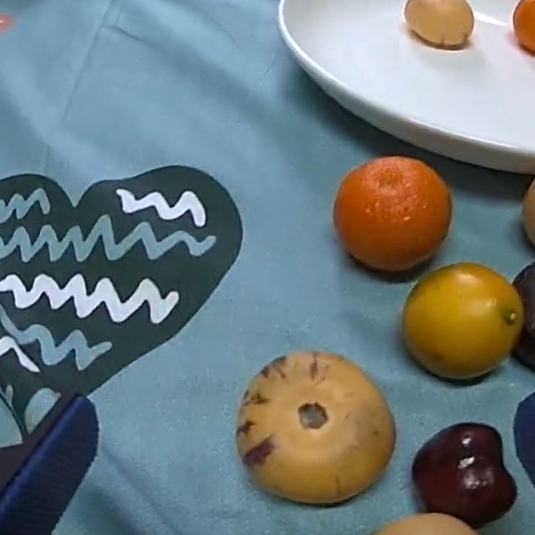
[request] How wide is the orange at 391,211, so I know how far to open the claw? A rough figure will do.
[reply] 4 centimetres
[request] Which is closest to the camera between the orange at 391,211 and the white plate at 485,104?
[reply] the orange
